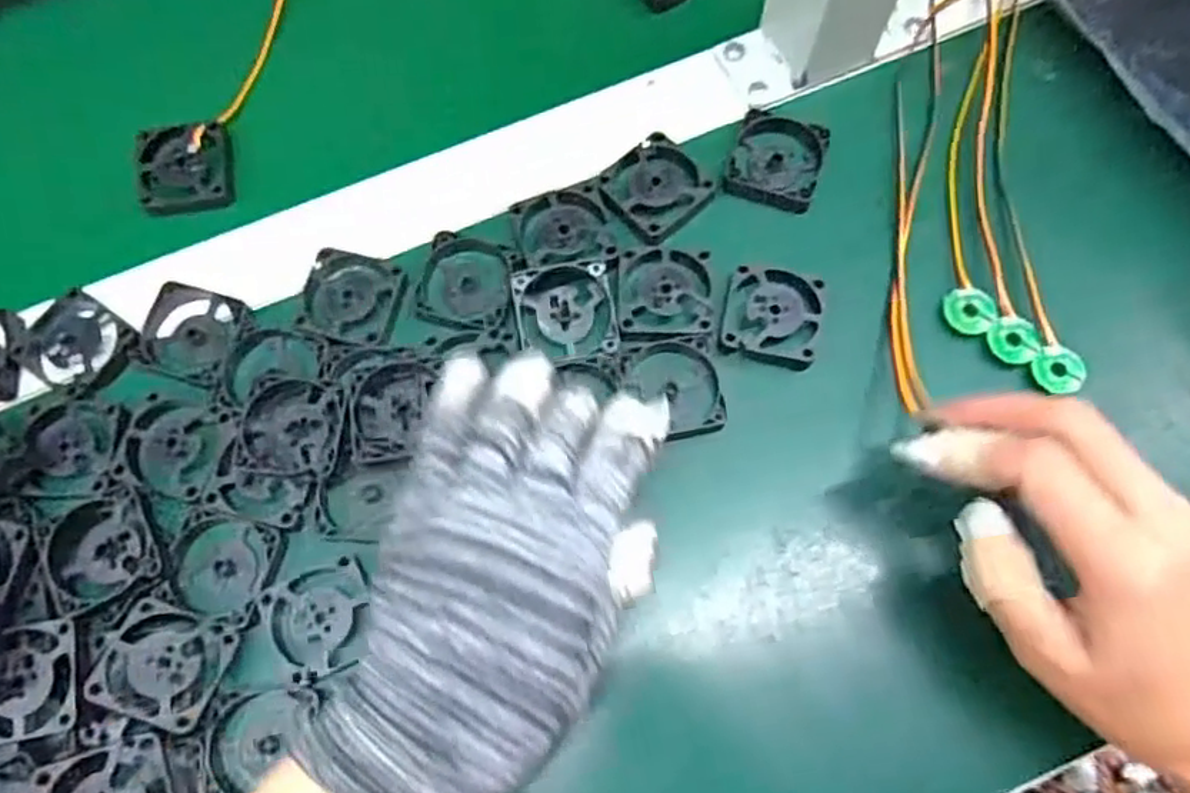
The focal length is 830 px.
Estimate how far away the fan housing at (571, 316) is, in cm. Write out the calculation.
Opposite edges: (514, 309), (616, 309)
Real span ≈ 4.3 cm
Span in the image = 616 − 514 = 102 px
Depth = focal length × real span / span in the image = 830 × 4.3 / 102 = 35.0 cm
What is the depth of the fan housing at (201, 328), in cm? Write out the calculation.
Opposite edges: (211, 292), (173, 378)
Real span ≈ 4.1 cm
Span in the image = √((211 − 173)² + (378 − 292)²) = 94 px
Depth = focal length × real span / span in the image = 830 × 4.1 / 94 = 36.2 cm
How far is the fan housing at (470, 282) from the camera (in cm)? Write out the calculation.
Opposite edges: (415, 293), (512, 292)
Real span ≈ 4.1 cm
Span in the image = √((512 − 415)² + (293 − 292)²) = 97 px
Depth = focal length × real span / span in the image = 830 × 4.1 / 97 = 35.1 cm
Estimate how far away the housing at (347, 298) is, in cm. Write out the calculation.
Opposite edges: (302, 293), (405, 293)
Real span ≈ 4.4 cm
Span in the image = 405 − 302 = 103 px
Depth = focal length × real span / span in the image = 830 × 4.4 / 103 = 35.5 cm
